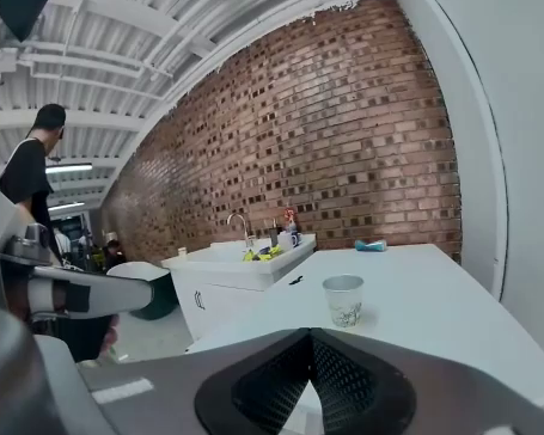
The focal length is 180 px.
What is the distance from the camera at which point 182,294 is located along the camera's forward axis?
121.7cm

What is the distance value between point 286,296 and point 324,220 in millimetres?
675

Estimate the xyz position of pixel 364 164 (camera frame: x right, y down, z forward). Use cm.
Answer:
(47.9, -29.9, 88.0)

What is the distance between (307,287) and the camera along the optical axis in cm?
48.8

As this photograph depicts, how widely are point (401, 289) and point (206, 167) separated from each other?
5.492ft

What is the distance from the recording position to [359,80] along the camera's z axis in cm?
84.2

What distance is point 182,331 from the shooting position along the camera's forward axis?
1.61 meters

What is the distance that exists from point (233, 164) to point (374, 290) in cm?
131.9

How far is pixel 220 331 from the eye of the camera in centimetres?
34.1

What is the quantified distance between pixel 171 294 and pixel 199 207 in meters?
1.40

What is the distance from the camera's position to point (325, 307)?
35.2 cm

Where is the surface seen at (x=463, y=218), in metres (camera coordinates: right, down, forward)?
(0.912, -0.032, 0.582)

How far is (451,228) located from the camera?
0.63m

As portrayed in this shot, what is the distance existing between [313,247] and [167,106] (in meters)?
2.38

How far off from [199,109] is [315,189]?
143.3 centimetres

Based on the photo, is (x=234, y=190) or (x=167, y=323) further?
(x=167, y=323)

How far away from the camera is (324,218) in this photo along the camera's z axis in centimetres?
103.5

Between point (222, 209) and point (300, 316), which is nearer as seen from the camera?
point (300, 316)

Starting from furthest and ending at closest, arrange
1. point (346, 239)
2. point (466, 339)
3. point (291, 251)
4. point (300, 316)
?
point (346, 239), point (291, 251), point (300, 316), point (466, 339)

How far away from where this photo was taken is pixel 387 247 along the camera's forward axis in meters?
0.71

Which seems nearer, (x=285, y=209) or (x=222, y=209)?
(x=285, y=209)

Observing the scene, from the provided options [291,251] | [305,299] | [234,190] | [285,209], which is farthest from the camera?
[234,190]

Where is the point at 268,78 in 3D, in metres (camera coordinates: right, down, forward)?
(-0.064, -1.007, 1.184)
